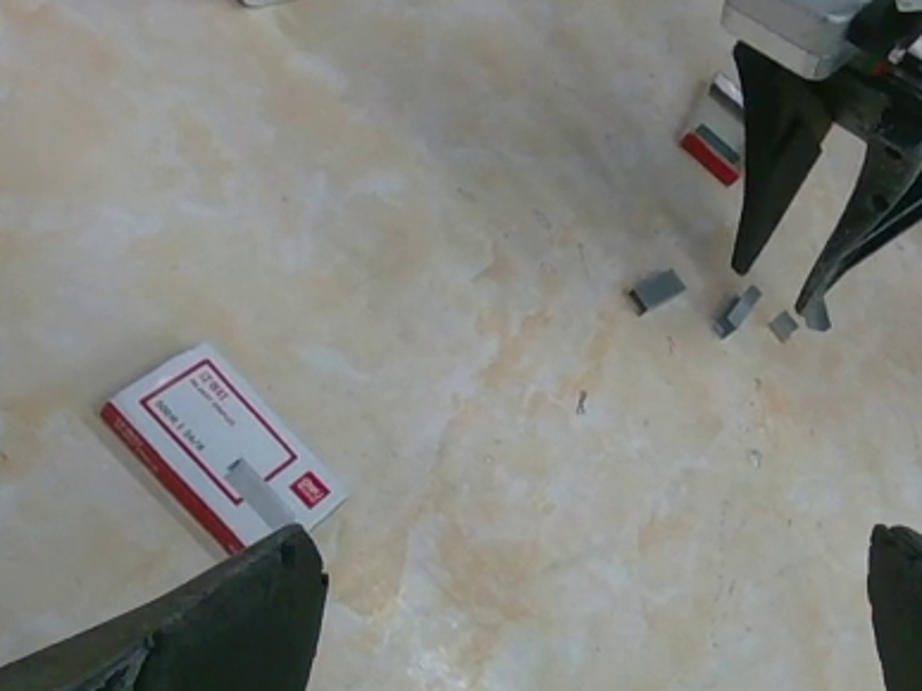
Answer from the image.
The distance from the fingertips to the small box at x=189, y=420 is 0.18 m.
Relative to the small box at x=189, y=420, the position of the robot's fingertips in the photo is lower.
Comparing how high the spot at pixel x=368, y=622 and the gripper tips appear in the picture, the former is lower.
